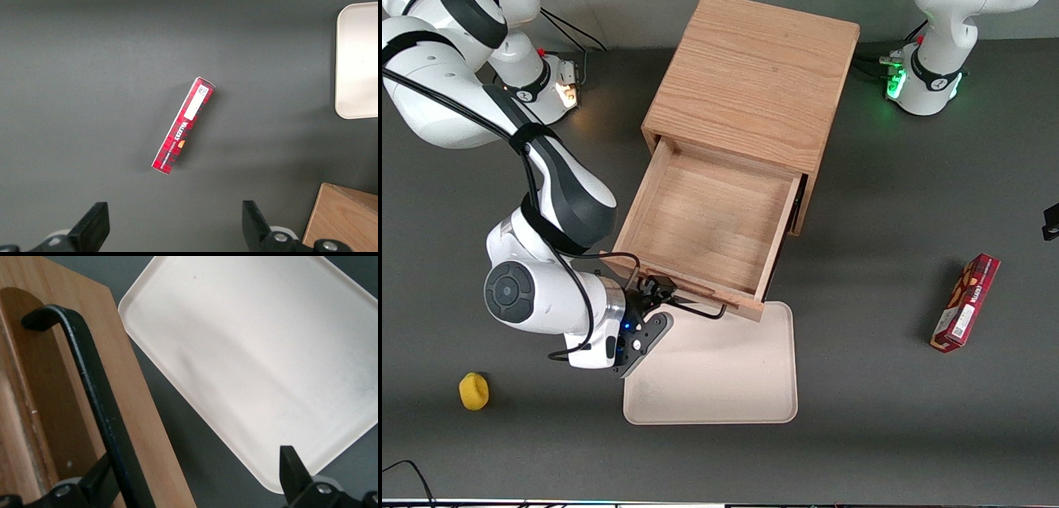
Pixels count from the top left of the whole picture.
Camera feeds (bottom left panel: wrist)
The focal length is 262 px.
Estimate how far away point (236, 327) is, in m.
0.381
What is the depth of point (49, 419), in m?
0.136
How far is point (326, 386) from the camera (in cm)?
34.6
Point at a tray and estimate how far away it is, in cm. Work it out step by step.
Pixel: (280, 353)
Edges: (153, 258), (367, 431)
Size in pixels = √((367 − 153)² + (431 − 258)²) = 275 px
Physical size ≈ 39.6 cm
Depth = focal length × physical size / size in pixels = 262 × 39.6 / 275 = 37.7 cm
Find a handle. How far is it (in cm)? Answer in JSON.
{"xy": [98, 401], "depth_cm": 11.8}
